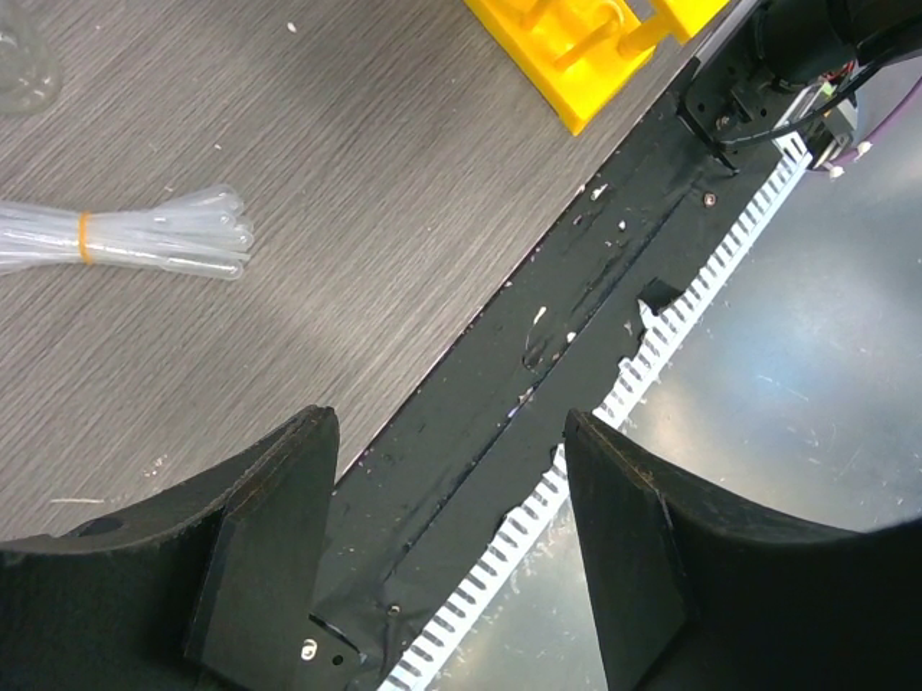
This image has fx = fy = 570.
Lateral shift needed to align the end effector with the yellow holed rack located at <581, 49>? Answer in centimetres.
right 7.8cm
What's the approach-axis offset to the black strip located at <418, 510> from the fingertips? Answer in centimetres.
6.5cm
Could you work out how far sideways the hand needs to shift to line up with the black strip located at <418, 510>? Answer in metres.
left 0.023m
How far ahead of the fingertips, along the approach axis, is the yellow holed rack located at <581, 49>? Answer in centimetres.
27.6cm
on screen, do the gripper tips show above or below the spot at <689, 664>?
above
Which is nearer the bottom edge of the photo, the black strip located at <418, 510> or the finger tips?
the black strip located at <418, 510>
